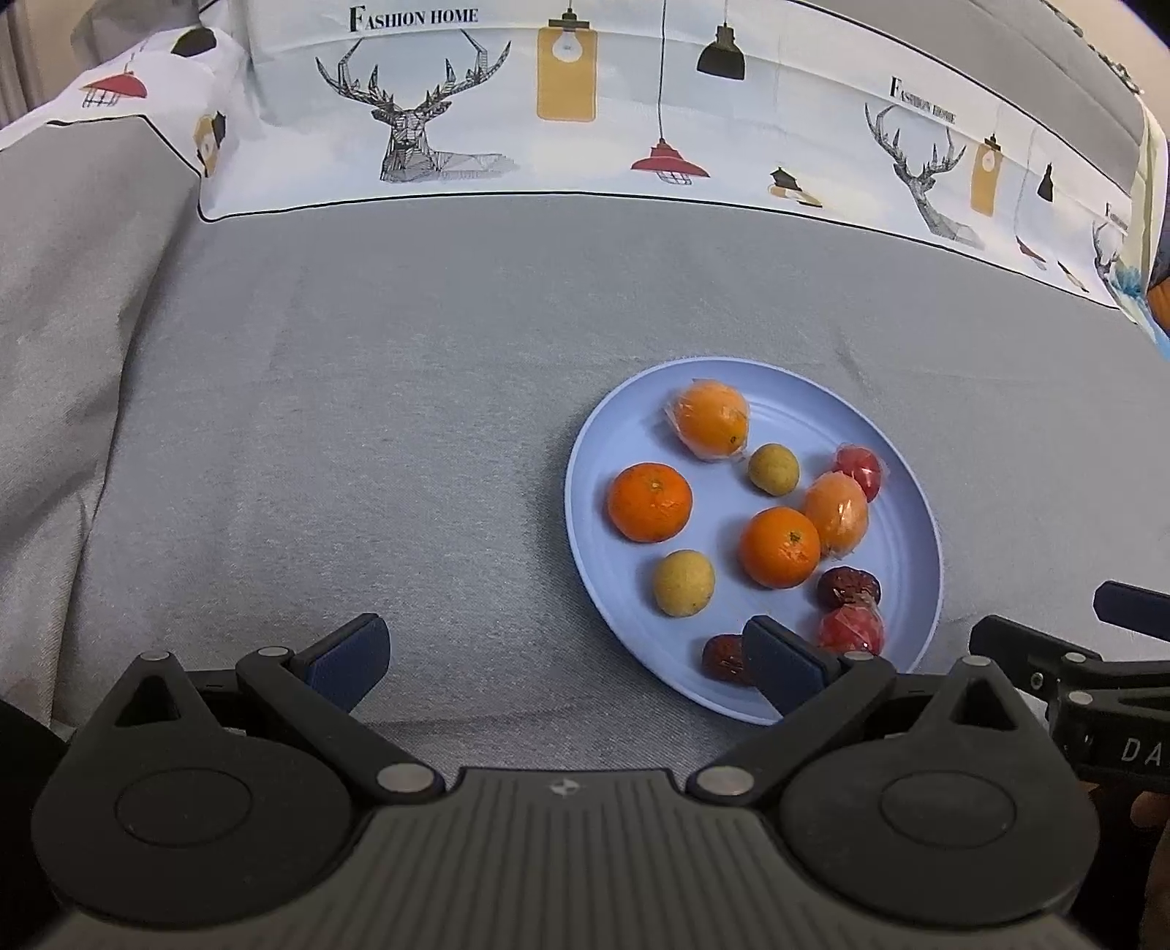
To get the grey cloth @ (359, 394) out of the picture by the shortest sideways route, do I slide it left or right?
left
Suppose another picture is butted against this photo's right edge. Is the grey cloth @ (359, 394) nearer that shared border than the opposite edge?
no
